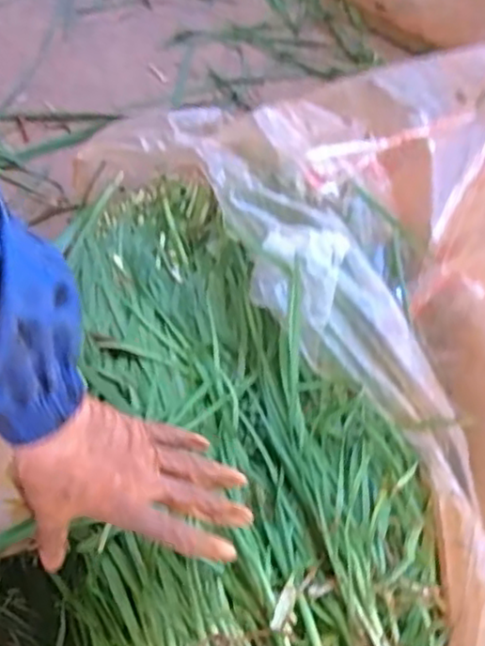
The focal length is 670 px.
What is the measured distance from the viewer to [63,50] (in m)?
0.884

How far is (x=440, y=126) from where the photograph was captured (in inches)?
29.28

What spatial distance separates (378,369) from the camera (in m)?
0.605

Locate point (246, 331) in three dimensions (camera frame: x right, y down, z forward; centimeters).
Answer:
(0.4, 1.4, 65.7)

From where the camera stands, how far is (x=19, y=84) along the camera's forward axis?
850mm

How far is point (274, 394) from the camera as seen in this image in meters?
0.612

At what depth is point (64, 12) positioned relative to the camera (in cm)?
91.1

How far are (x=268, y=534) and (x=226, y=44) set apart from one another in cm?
64.4

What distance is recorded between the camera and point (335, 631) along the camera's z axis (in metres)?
0.480

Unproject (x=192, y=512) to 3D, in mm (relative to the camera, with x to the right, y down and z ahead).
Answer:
(-33, 126, 421)

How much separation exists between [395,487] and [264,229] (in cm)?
26.9

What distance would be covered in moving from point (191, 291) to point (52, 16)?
45.2 centimetres

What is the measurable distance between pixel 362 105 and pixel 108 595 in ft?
1.892

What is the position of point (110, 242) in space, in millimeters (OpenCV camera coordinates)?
(-135, -75, 702)

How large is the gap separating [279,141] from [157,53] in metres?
0.284

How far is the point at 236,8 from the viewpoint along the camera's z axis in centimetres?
92.0

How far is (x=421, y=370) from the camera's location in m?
0.599
